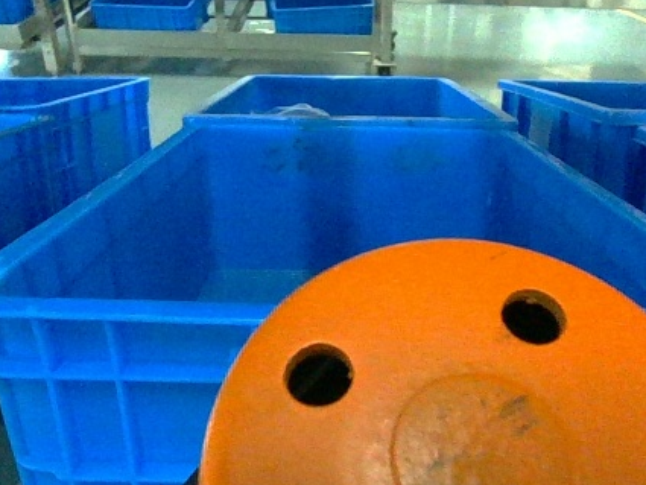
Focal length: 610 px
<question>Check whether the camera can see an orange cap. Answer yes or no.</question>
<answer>Yes.</answer>
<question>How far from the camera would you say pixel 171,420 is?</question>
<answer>~9.4 in.</answer>
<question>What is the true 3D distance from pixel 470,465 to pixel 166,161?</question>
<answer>~18.1 in.</answer>
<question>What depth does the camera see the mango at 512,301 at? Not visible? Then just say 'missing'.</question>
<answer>missing</answer>
